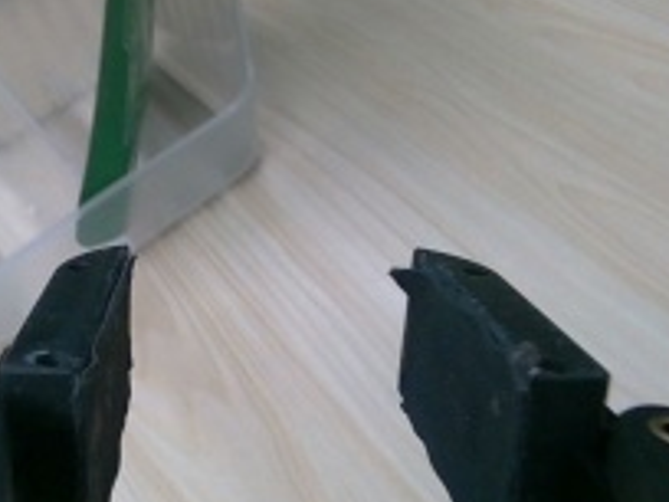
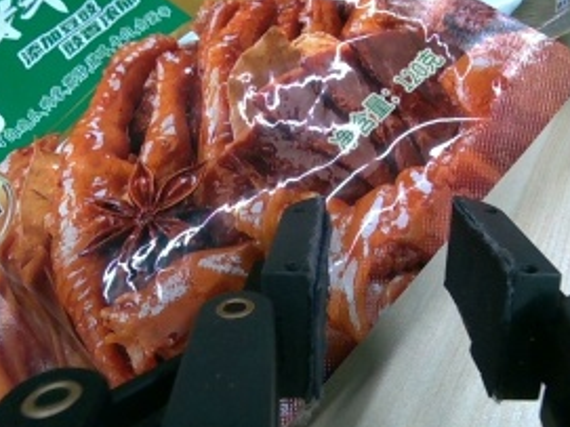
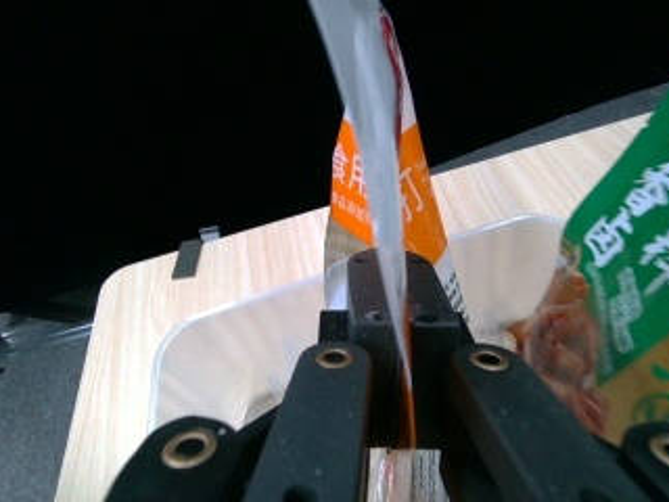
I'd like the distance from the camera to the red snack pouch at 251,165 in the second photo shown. 118 millimeters
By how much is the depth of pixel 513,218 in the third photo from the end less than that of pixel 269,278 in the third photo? 79 millimeters
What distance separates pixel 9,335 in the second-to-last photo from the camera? 118 millimeters
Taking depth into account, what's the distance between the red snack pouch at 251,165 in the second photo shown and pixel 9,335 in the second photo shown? 70 millimeters
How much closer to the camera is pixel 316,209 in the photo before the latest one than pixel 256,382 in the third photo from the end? 184 millimeters
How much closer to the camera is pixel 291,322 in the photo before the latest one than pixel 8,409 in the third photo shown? 1057 millimeters
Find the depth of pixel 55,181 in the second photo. 126 millimeters
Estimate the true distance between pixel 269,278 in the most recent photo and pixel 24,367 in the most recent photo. 1163 millimeters
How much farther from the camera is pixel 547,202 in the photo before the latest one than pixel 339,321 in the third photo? 58 millimeters
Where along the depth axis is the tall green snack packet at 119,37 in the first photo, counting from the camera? 241 millimeters
